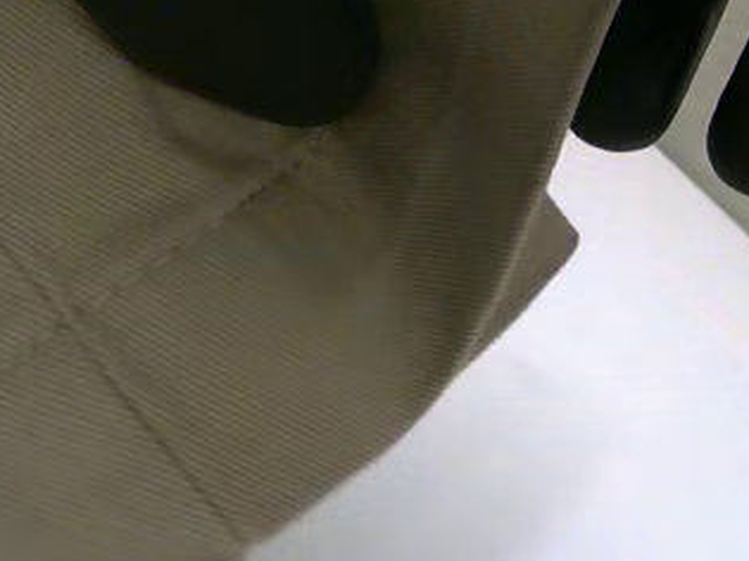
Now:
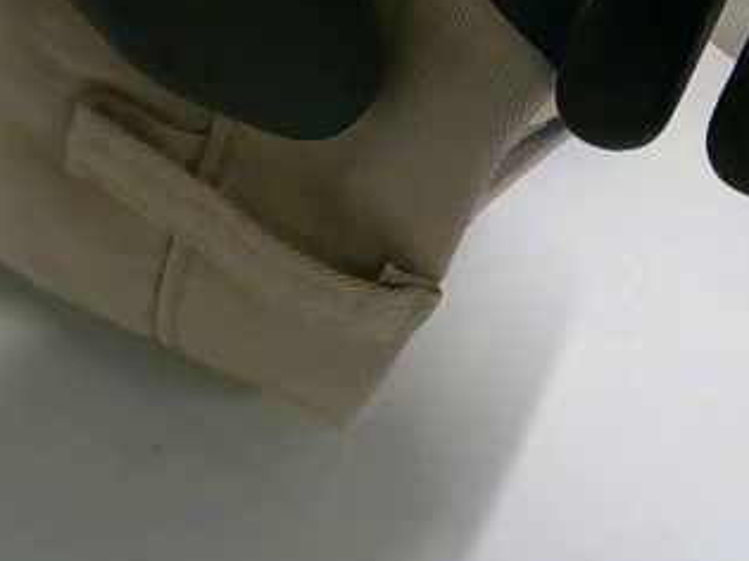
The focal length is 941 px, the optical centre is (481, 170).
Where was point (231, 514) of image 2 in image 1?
out of view
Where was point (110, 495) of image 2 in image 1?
out of view
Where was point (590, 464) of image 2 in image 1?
out of view
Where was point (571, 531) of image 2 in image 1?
out of view
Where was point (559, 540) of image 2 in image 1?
out of view
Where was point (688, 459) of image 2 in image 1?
out of view
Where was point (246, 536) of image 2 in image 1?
out of view
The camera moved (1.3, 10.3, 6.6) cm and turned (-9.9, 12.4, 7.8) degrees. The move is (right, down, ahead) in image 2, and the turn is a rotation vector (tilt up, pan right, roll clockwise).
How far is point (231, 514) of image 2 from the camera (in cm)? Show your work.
In image 1: out of view, so can't triangulate
Depth ≈ 17.2 cm
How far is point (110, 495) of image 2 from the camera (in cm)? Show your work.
In image 1: out of view, so can't triangulate
Depth ≈ 16.1 cm
